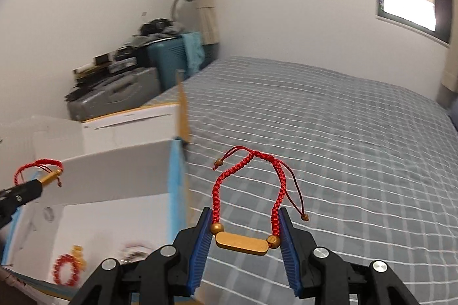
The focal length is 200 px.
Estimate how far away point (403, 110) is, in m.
0.714
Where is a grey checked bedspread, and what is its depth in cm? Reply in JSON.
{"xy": [391, 186], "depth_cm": 38.9}
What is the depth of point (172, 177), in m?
0.244
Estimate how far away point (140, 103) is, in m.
0.818
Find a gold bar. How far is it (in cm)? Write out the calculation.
Pixel: (229, 241)
Edge pixels: (215, 238), (268, 249)
Size in the image = sqrt((268 - 215)^2 + (249 - 238)^2) = 54 px
Real size ≈ 2.9 cm
Distance from the camera = focal length * real size / size in the image = 200 * 2.9 / 54 = 10.7 cm
